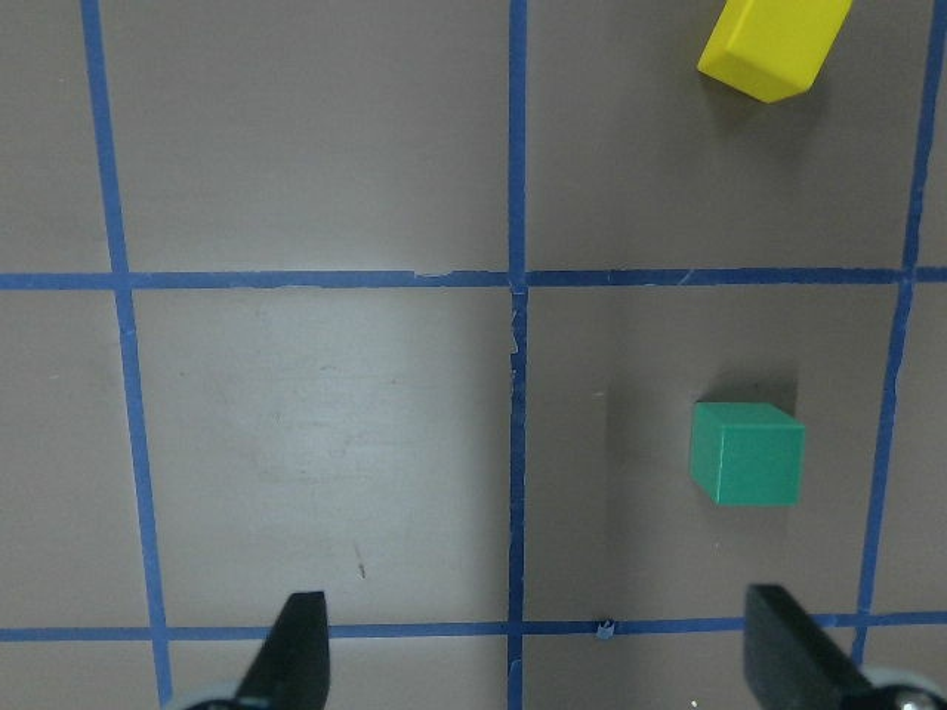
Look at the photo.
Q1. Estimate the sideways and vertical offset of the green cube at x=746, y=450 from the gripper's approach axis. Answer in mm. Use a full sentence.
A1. To line the gripper up with the green cube at x=746, y=450 in its own frame, it should move 140 mm right and 22 mm down.

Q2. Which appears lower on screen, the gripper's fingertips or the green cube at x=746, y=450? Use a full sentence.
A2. The gripper's fingertips are lower in the photo.

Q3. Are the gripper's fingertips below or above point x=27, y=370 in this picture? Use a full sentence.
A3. In the picture, the gripper's fingertips are below point x=27, y=370.

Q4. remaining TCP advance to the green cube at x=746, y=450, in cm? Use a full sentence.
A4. The axial distance from the jaws to the green cube at x=746, y=450 is 23.3 cm.

